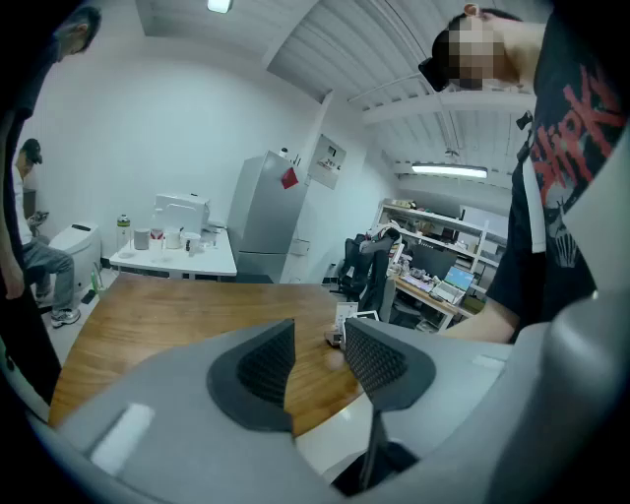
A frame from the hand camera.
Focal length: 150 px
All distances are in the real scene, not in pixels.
1. Measure how far the point at (435, 250) and the point at (378, 145) are from each other. Round it. Say it as you would aloud.
two hundred twenty-nine centimetres
2. What's the depth to the point at (435, 250)? Round it. Say it as you would aloud.
one hundred ninety centimetres
3. What is the distance between the camera and the point at (378, 145)? Round it. Say it as you would aloud.
two hundred fifty-one centimetres
4. Is the point at (450, 246) less than 440 centimetres away from where the picture was taken? Answer yes or no.
yes
5. Distance to the point at (390, 164) exceeds distance to the point at (222, 252) by how much? Round it. Say it as you would aloud.
two hundred three centimetres
6. Would you say the point at (414, 168) is behind the point at (217, 171), depth-wise, from the camera's view? Answer yes or no.
yes
